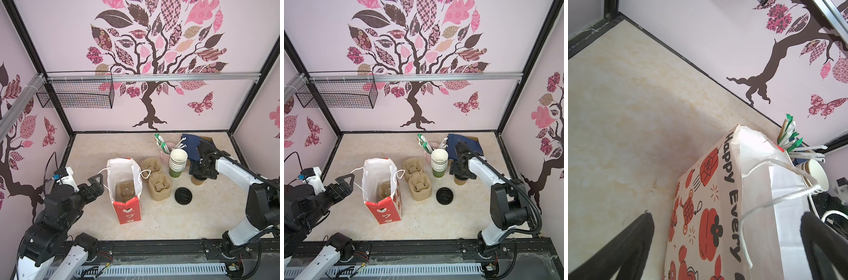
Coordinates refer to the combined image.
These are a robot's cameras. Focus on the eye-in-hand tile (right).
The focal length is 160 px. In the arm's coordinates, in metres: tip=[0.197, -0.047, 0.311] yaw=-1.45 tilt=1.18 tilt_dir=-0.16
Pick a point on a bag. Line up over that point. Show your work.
Bag: pixel (712, 218)
Going straight down, the gripper lands at: (638, 245)
Gap right in the picture ≈ 0.052 m
Gap up in the picture ≈ 0.022 m
Picture right, in the arm's axes = (cos(yaw), sin(yaw)) = (cos(-1.45), sin(-1.45)) = (0.121, -0.993)
Picture up, in the arm's axes = (-sin(yaw), cos(yaw)) = (0.993, 0.121)
Move = gap right × picture right + gap up × picture up = 0.052 × (0.121, -0.993) + 0.022 × (0.993, 0.121) = (0.028, -0.049) m
Goal = tip + move = (0.197, -0.047) + (0.028, -0.049) = (0.225, -0.096) m
Distance to move = √(0.028² + (-0.049)²) = 0.056 m
Lined up already (within 0.02 m)? 0.056 ≥ 0.02, so no
